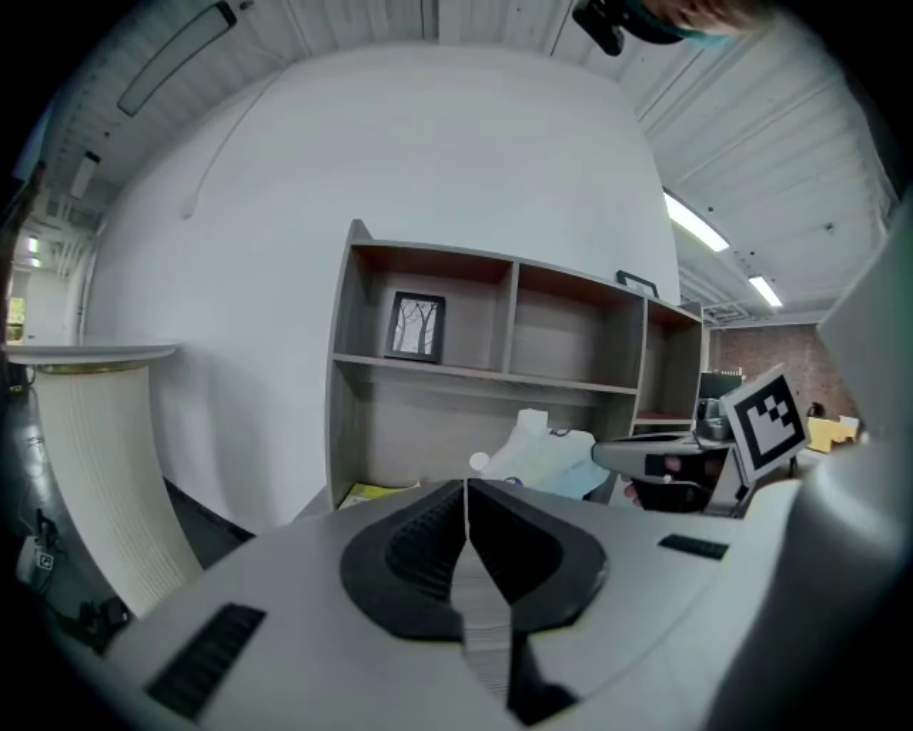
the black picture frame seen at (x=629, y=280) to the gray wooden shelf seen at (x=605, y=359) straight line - 9.7 inches
